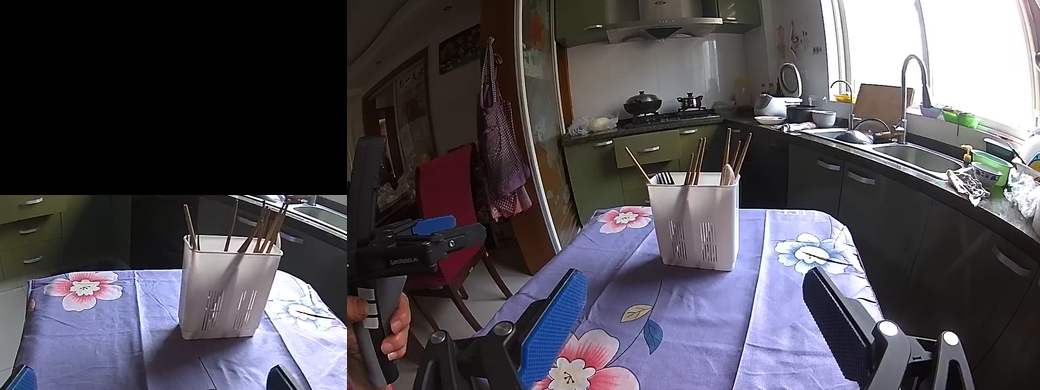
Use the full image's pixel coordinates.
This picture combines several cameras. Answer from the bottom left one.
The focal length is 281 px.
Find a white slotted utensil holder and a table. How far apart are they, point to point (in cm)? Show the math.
White slotted utensil holder: at (229, 289), depth ≈ 40.9 cm
Table: at (108, 357), depth ≈ 41.5 cm
Difference in the image plane ≈ 20.9 cm
Depth difference = 41.5 - 40.9 = 0.6 cm
Straight-line distance = √(difference in the image plane² + depth difference²) = √(20.9² + 0.6²) = 20.9 cm
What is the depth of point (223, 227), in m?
1.246
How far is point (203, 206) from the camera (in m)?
1.313
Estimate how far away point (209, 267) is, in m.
0.385
